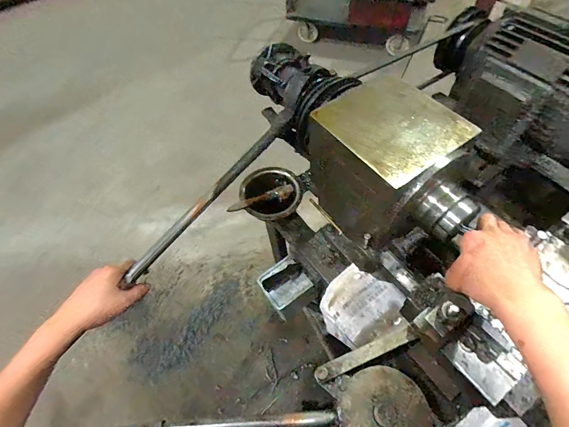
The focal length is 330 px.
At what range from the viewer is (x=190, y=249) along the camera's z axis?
4.966ft

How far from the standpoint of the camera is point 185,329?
1.360 m

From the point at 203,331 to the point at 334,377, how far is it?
1063 mm

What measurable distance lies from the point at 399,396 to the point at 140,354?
1.212 meters

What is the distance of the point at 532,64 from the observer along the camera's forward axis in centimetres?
54.2

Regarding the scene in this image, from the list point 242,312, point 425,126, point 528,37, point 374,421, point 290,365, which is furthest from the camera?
point 242,312

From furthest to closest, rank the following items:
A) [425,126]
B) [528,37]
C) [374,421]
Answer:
[528,37]
[425,126]
[374,421]

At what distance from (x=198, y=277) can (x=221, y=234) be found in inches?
8.68

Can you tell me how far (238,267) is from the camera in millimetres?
1543

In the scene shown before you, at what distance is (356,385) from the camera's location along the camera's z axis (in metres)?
0.394

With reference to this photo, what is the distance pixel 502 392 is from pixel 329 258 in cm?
37.1

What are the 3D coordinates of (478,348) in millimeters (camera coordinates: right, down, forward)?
(222, 154, 376)

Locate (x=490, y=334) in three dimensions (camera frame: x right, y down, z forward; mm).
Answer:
(232, 137, 371)

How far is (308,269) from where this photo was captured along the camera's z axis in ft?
2.304

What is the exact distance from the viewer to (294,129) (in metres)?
0.578

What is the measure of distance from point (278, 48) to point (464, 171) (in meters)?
0.431

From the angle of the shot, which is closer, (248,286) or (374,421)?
(374,421)

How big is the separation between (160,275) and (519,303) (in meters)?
1.414

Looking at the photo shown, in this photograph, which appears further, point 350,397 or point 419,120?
point 419,120

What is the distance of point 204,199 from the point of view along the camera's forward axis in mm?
521

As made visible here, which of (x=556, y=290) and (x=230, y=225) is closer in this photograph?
(x=556, y=290)

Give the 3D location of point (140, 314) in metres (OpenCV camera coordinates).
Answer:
(-0.598, 0.419, 1.372)

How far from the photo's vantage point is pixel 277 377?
121.9 centimetres
